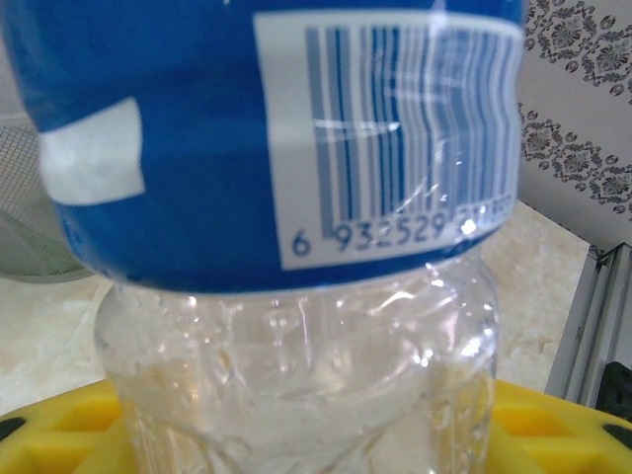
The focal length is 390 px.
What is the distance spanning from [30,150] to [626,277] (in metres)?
0.71

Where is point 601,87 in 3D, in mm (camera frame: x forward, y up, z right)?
(482, 192, 367)

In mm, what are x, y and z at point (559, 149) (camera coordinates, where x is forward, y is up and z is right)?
(555, 131, 361)

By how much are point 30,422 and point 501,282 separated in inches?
20.81

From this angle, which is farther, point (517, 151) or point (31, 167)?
point (517, 151)

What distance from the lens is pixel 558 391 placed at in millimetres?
437

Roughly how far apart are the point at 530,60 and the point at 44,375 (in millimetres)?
664

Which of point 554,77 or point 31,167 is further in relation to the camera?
point 554,77

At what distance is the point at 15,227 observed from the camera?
0.31 m

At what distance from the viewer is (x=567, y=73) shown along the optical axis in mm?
494

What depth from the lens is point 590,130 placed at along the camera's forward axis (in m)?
0.52

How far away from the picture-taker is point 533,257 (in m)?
0.54

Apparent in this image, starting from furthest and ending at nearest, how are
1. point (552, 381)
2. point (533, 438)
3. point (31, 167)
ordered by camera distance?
point (552, 381), point (31, 167), point (533, 438)

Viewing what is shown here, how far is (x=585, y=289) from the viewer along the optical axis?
0.53 metres

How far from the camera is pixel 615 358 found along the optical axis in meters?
0.47

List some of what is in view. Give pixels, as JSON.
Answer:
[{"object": "clear plastic bottle", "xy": [296, 197]}]

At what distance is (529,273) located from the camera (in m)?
0.52

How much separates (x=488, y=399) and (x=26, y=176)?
31.8cm
